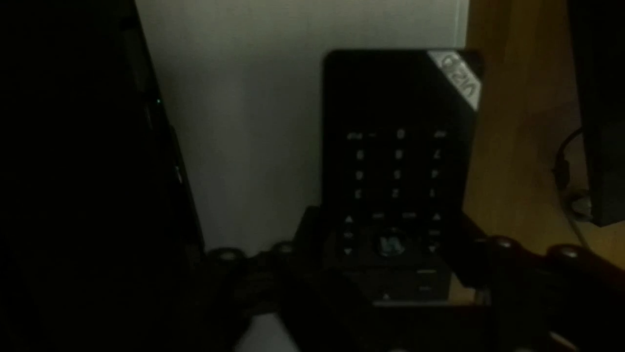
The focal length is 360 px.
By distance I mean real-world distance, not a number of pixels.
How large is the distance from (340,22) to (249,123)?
0.191 feet

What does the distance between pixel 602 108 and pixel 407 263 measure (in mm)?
675

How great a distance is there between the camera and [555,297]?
4.44 inches

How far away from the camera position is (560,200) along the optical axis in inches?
32.19

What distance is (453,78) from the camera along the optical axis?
13.2 cm

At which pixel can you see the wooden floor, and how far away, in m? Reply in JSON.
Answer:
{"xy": [508, 161], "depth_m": 0.797}

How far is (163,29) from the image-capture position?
0.150 m

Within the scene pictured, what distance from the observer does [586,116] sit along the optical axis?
0.652 m

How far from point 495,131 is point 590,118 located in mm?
169

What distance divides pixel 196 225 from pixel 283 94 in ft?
0.245

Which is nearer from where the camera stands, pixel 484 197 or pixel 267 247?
pixel 267 247

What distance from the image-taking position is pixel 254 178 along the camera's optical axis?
0.170m

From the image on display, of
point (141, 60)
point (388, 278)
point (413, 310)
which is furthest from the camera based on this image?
point (388, 278)

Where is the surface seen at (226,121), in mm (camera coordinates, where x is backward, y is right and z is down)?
(-162, -40, -25)

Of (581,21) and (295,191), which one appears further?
(581,21)

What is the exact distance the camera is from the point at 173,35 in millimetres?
151

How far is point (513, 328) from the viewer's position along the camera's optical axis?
75 mm

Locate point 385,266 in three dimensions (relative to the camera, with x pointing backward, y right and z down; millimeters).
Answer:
(-157, 30, 39)
